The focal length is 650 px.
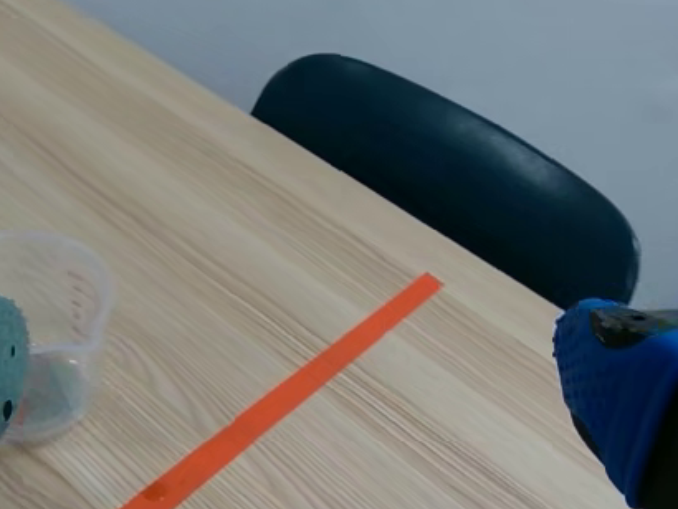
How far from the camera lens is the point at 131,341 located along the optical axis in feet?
1.414

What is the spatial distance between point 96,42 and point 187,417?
52.9cm

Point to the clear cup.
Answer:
(35, 318)

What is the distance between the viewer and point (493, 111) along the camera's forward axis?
114.0cm

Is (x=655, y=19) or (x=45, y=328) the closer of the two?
(x=45, y=328)

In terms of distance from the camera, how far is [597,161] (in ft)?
4.196

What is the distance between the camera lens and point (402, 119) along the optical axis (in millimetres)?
673

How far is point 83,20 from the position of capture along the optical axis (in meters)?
0.791

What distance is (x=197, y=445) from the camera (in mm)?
380

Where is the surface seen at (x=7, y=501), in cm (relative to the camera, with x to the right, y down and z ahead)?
(-17.2, 12.8, 32.7)

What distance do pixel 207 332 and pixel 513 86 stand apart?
0.840 metres

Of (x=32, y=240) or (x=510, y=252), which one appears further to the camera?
(x=510, y=252)

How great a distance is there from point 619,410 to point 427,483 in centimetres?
32.6

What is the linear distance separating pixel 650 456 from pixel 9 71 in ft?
2.346

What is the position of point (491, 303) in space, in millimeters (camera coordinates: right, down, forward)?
(132, 42, 556)

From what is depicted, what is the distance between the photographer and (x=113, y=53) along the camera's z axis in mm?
741

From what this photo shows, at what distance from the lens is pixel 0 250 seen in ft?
1.171

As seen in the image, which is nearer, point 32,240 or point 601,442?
point 601,442
